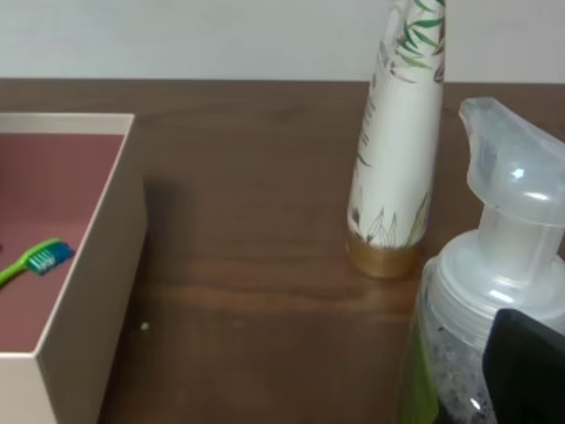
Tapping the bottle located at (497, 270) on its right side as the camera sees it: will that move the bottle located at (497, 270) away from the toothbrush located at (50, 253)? No.
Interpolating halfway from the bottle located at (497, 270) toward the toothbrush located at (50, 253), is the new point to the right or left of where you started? Left.
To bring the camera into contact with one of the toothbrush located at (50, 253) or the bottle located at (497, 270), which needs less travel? The bottle.
